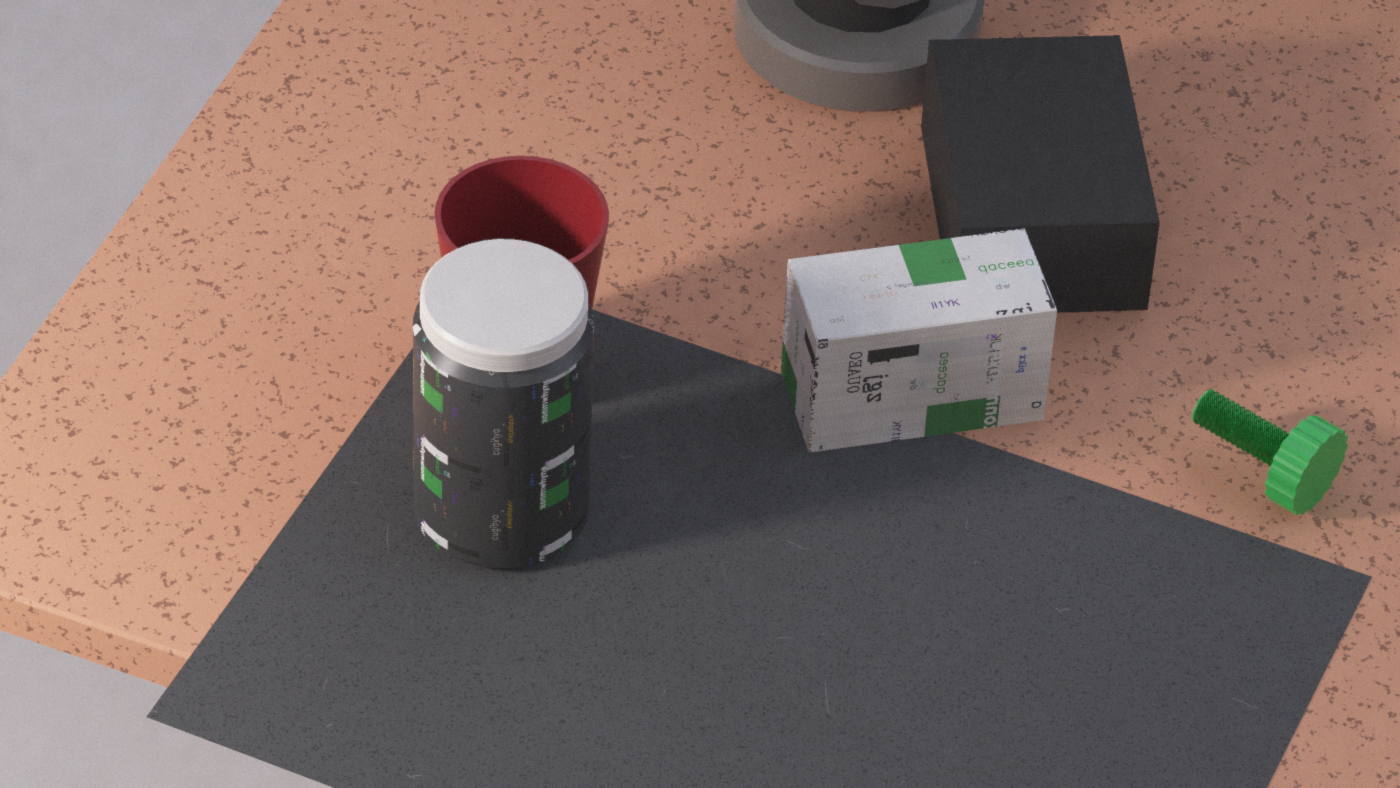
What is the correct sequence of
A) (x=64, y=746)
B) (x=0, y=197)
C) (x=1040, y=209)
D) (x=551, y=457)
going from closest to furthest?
(x=551, y=457), (x=1040, y=209), (x=64, y=746), (x=0, y=197)

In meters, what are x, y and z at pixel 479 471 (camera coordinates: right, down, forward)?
(-0.106, 0.037, 2.421)

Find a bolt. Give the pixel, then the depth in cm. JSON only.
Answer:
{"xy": [1287, 454], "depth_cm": 249.5}

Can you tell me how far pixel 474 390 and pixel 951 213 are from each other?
336 mm

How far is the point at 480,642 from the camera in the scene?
244.0 centimetres

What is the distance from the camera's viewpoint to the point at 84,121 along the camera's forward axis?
12.422 ft

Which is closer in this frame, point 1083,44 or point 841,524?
point 841,524

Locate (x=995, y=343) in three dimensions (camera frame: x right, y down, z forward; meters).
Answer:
(0.147, -0.025, 2.514)

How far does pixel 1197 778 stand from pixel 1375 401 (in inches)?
11.03

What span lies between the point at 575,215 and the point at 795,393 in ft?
0.47

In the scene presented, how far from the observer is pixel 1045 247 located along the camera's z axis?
2.58 meters

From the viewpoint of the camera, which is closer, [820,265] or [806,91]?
[820,265]

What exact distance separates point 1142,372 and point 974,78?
0.19m

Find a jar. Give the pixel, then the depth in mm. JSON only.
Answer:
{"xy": [502, 403], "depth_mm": 2388}

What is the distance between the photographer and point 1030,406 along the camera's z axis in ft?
8.37

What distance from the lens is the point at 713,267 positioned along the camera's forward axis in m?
2.63

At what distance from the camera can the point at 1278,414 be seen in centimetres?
257.2

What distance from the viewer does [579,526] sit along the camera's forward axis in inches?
97.70

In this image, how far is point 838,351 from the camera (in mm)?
2493
